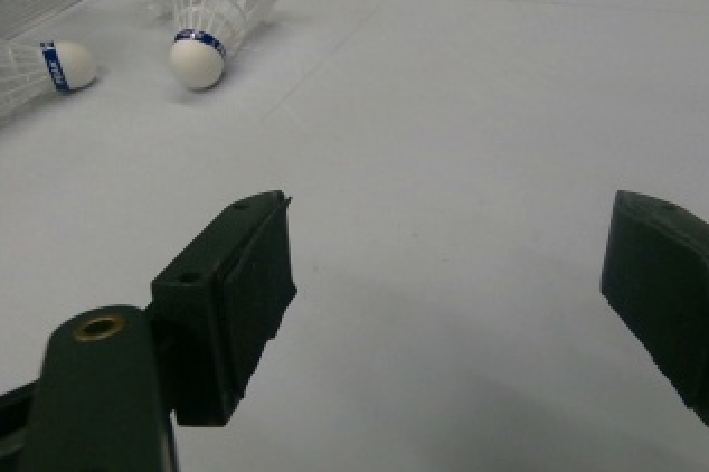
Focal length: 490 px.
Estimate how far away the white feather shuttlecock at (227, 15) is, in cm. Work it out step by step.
True size ≈ 5.1 cm
Edge pixels: (173, 15), (267, 15)
Apparent size = 267 − 173 = 94 px
Depth = focal length × true size / apparent size = 490 × 5.1 / 94 = 26.6 cm
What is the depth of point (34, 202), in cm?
20.8
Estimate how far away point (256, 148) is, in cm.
21.2
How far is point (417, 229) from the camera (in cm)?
16.9
